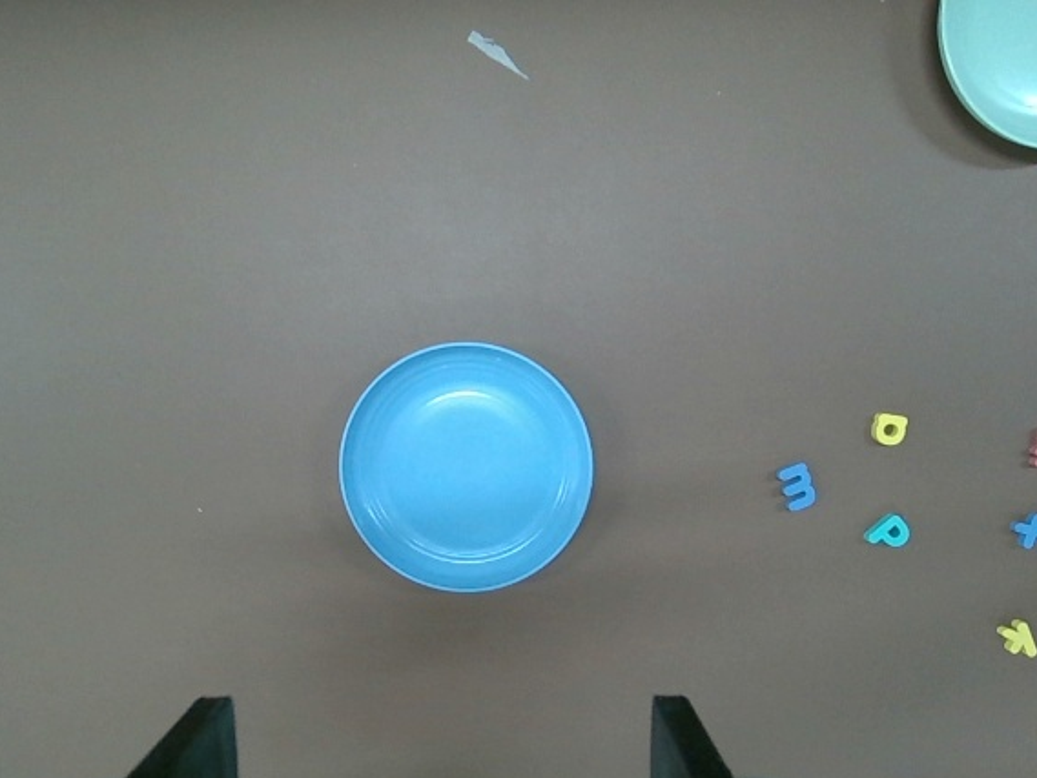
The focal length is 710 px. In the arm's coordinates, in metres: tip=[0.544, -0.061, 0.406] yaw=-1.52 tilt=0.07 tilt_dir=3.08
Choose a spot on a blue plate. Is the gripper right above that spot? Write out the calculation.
Blue plate: at (467, 460)
Where the gripper would land: (481, 442)
Error right in the picture ≈ -0.012 m
Error up in the picture ≈ -0.013 m
Picture right, in the arm's axes = (cos(yaw), sin(yaw)) = (cos(-1.52), sin(-1.52)) = (0.051, -0.999)
Picture up, in the arm's axes = (-sin(yaw), cos(yaw)) = (0.999, 0.051)
Move = error right × picture right + error up × picture up = -0.012 × (0.051, -0.999) + (-0.013) × (0.999, 0.051) = (-0.014, 0.011) m
New position = tip + move = (0.544, -0.061) + (-0.014, 0.011) = (0.530, -0.050) m
Length of the move = √((-0.014)² + 0.011²) = 0.018 m
Lined up (within 0.02 m)? 0.018 < 0.02, so yes
